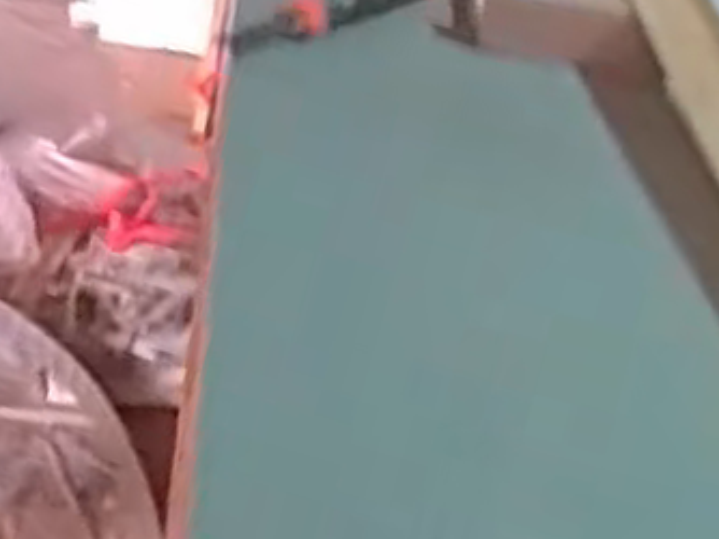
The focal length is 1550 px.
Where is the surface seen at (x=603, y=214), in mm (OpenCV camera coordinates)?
(122, -27, 798)

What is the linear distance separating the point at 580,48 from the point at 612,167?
0.374 feet

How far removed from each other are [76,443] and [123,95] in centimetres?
79.0

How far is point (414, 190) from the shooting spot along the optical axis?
2.619ft

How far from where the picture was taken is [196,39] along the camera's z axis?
2.387 metres

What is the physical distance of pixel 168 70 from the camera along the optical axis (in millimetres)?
2386

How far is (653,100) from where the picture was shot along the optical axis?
0.881 metres

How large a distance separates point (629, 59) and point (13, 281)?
3.847 feet

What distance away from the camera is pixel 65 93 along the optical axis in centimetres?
240.4

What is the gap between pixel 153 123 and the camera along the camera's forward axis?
7.642 ft

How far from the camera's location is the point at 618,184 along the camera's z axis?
0.821 m

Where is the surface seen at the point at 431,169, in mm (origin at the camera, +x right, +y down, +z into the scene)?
(37, -52, 817)

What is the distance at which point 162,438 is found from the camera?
5.775ft

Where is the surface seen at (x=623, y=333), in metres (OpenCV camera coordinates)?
(0.121, 0.029, 0.733)

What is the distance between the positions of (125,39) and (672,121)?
1.664 metres

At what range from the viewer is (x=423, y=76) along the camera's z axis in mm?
893

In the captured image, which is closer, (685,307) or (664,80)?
(685,307)

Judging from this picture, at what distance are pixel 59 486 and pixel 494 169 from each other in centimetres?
100.0

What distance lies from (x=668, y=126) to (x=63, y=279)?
120.2 cm
